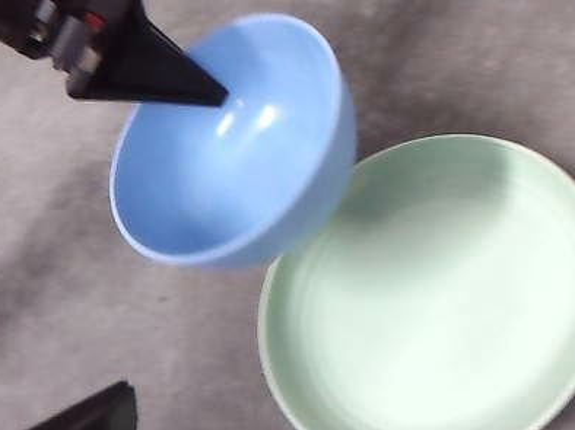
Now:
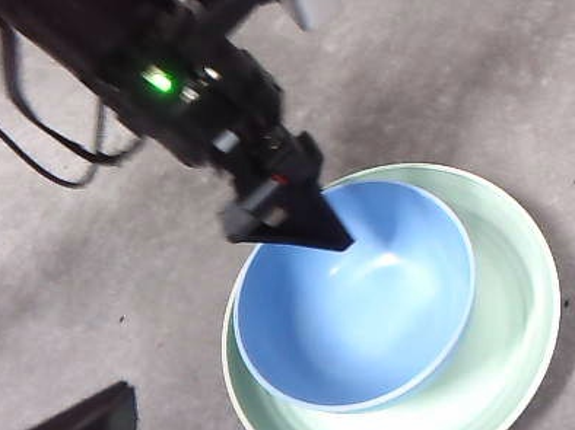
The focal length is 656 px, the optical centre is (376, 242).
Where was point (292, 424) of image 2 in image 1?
[330, 407]
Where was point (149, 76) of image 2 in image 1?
moved
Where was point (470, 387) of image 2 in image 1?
[514, 370]
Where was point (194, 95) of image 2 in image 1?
moved
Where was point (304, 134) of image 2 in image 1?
moved
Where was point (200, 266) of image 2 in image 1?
hidden
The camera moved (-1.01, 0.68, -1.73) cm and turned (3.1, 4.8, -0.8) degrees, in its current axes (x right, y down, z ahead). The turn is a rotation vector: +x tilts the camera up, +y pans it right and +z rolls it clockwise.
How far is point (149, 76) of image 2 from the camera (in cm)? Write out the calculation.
Same point in image 1: it moved, so can't triangulate
Estimated depth ≈ 27.9 cm
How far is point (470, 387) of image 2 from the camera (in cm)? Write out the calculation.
Same point in image 1: (514, 370)
Lens distortion: small
With the camera's turn undone = (514, 370) rotated by (-3.1, -4.8, 0.8) degrees = (457, 407)
Parallax in y = 407 − 387 = 20 px
Pixels from centre = 407 − 242 = 165 px
Depth = (focal length × move down − pixels from centre × move ahead) / parallax = (656 × 0.68 − 165 × (-1.73)) / 20 = (446.08 − (-285.45)) / 20 = 731.53 / 20 = 36.6 cm
